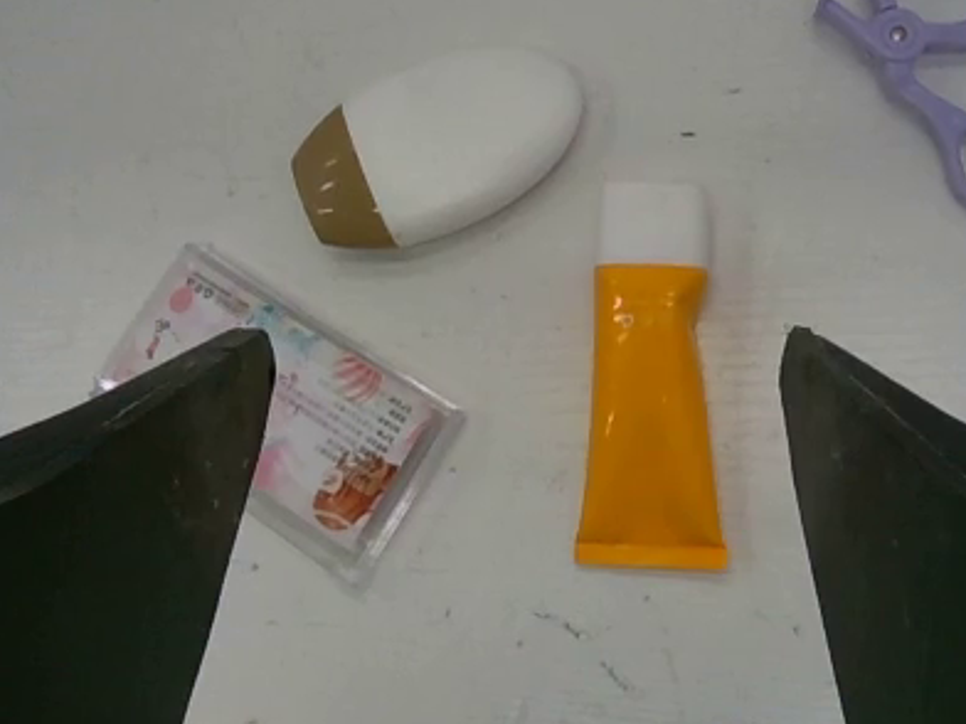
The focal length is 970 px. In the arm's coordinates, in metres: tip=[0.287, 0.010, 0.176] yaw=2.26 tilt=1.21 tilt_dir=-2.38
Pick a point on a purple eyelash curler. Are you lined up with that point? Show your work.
Purple eyelash curler: at (900, 35)
Where the gripper would land, going straight down: (635, 456)
Error right in the picture ≈ 0.087 m
Error up in the picture ≈ 0.133 m
Picture right, in the arm's axes = (cos(yaw), sin(yaw)) = (cos(2.26), sin(2.26)) = (-0.636, 0.772)
Picture up, in the arm's axes = (-sin(yaw), cos(yaw)) = (-0.772, -0.636)
Move = error right × picture right + error up × picture up = 0.087 × (-0.636, 0.772) + 0.133 × (-0.772, -0.636) = (-0.158, -0.017) m
Target = tip + move = (0.287, 0.010) + (-0.158, -0.017) = (0.129, -0.007) m
Distance to move = √((-0.158)² + (-0.017)²) = 0.159 m
Lined up (within 0.02 m)? 0.159 ≥ 0.02, so no
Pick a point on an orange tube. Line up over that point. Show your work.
Orange tube: at (656, 410)
Where the gripper would land, going straight down: (635, 456)
Error right in the picture ≈ 0.007 m
Error up in the picture ≈ 0.013 m
Picture right, in the arm's axes = (cos(yaw), sin(yaw)) = (cos(2.26), sin(2.26)) = (-0.636, 0.772)
Picture up, in the arm's axes = (-sin(yaw), cos(yaw)) = (-0.772, -0.636)
Move = error right × picture right + error up × picture up = 0.007 × (-0.636, 0.772) + 0.013 × (-0.772, -0.636) = (-0.014, -0.003) m
Target = tip + move = (0.287, 0.010) + (-0.014, -0.003) = (0.273, 0.007) m
Distance to move = √((-0.014)² + (-0.003)²) = 0.014 m
Lined up already (within 0.02 m)? 0.014 < 0.02, so yes
